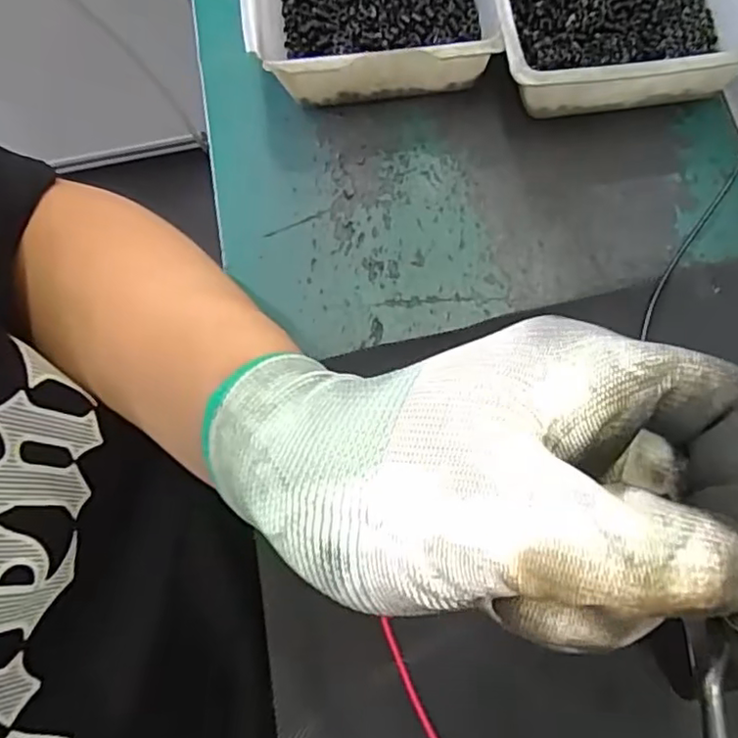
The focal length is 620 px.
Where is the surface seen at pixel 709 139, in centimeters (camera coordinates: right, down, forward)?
(19.0, -12.9, 31.4)

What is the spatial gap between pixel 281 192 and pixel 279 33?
0.094 metres

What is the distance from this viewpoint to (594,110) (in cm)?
32.2

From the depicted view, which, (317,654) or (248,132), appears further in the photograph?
(248,132)

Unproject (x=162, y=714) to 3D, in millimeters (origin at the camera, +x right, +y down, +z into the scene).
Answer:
(-84, 142, 291)

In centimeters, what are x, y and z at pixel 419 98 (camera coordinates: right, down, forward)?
(3.1, -16.2, 34.9)

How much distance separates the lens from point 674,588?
0.117 m

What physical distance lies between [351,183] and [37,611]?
0.242 metres

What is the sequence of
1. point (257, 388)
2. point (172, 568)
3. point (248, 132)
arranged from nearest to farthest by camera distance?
point (257, 388) < point (172, 568) < point (248, 132)

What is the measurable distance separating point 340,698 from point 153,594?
9.6 cm

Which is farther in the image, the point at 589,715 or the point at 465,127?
the point at 465,127

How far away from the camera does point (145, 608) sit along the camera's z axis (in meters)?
0.303

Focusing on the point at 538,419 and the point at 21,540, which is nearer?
the point at 538,419

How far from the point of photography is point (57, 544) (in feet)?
0.827

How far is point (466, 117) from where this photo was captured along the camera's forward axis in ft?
1.121

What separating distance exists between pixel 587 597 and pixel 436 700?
0.198 meters

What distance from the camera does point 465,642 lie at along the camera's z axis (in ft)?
0.972

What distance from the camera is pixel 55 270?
268 millimetres

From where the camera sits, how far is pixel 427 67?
314 millimetres

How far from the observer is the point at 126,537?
30.9cm

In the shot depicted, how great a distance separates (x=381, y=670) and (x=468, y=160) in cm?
26.3

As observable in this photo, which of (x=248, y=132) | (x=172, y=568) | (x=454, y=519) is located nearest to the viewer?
(x=454, y=519)

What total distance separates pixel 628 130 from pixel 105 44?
692 millimetres
